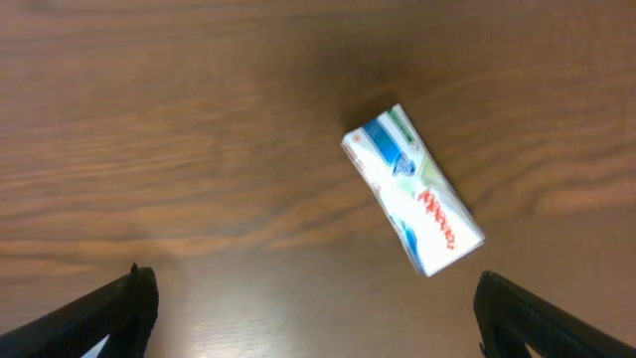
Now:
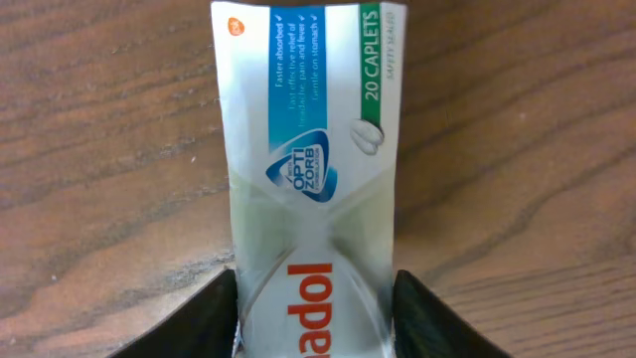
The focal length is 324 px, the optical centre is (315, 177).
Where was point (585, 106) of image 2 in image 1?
[508, 151]
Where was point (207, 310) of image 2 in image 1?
on the gripper
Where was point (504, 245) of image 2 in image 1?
[477, 208]
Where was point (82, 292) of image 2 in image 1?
[288, 222]
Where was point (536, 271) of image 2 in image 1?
[492, 221]
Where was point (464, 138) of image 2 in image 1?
[458, 161]
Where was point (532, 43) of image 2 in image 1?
[484, 125]
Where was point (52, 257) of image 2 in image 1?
[276, 204]
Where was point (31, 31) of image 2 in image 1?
[281, 109]
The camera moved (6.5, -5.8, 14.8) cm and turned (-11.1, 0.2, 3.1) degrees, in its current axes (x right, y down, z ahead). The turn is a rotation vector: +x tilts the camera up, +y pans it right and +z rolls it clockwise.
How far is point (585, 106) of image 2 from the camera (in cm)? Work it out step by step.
Same point in image 1: (508, 151)
Lens distortion: small
With the camera's turn undone = (508, 151) rotated by (11.1, -0.2, -3.1) degrees = (510, 75)
Disparity in x = 510 - 585 = -75 px
Pixels from centre = 510 - 315 = 195 px
Depth = (focal length * move right - pixels from centre * move ahead) / disparity = (324 * 6.5 - 195 * 14.8) / (-75) = (2106 - 2886) / (-75) = -780 / (-75) = 10.4 cm
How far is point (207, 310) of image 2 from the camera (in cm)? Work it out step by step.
Same point in image 1: it moves with the camera, so can't triangulate
Depth ~ 6.9 cm
